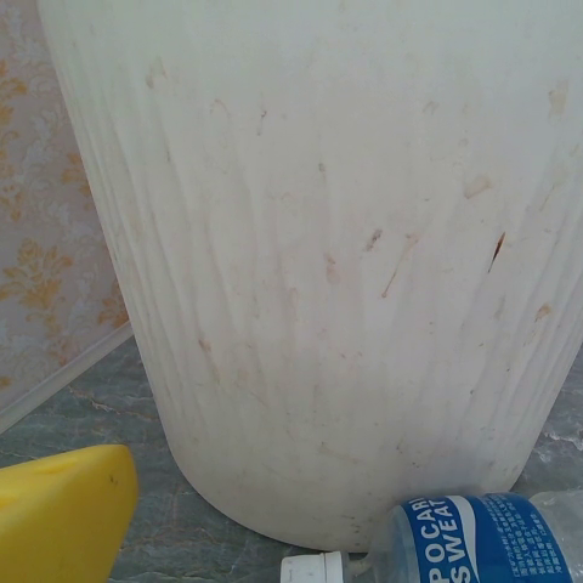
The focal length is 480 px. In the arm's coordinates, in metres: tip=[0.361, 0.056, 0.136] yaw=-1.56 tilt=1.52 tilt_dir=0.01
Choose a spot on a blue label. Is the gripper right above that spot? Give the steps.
Blue label: at (493, 537)
Going straight down, the gripper lands: below the image
Offset right in the image ≈ 0.047 m
Offset up in the image ≈ 0.028 m
Image right, in the arm's axes = (cos(yaw), sin(yaw)) = (cos(-1.56), sin(-1.56)) = (0.011, -1.000)
Image up, in the arm's axes = (-sin(yaw), cos(yaw)) = (1.000, 0.011)
Move = offset right × image right + offset up × image up = 0.047 × (0.011, -1.000) + 0.028 × (1.000, 0.011) = (0.029, -0.047) m
Goal = tip + move = (0.361, 0.056) + (0.029, -0.047) = (0.390, 0.009) m
Length of the move = √(0.029² + (-0.047)²) = 0.055 m
Lined up (within 0.02 m)? 0.055 ≥ 0.02, so no
